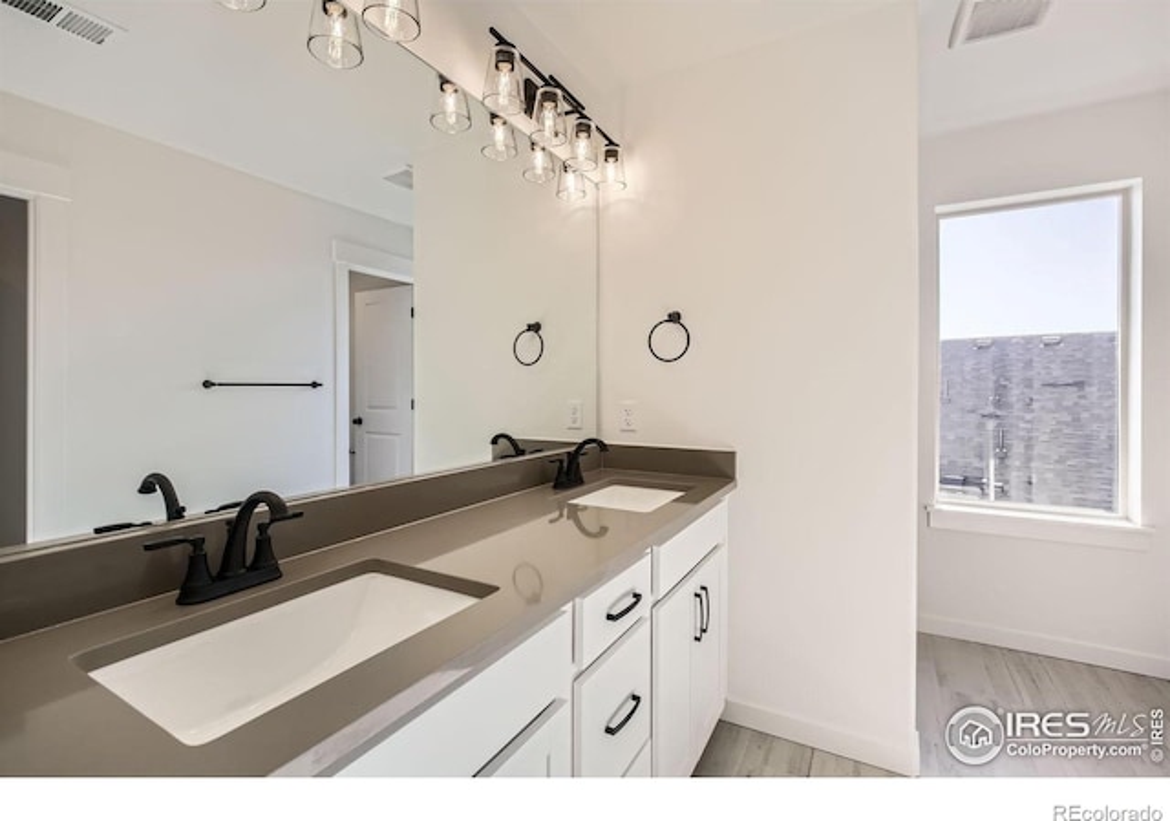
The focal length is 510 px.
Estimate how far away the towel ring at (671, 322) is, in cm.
201.3
